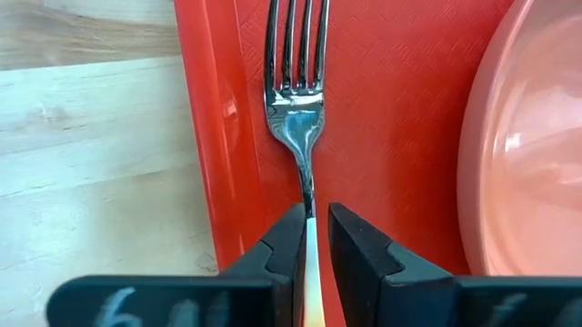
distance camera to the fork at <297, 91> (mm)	126
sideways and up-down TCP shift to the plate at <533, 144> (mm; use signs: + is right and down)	[124, -11]
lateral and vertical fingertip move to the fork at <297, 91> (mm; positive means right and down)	[-8, -42]
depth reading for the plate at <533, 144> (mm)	162
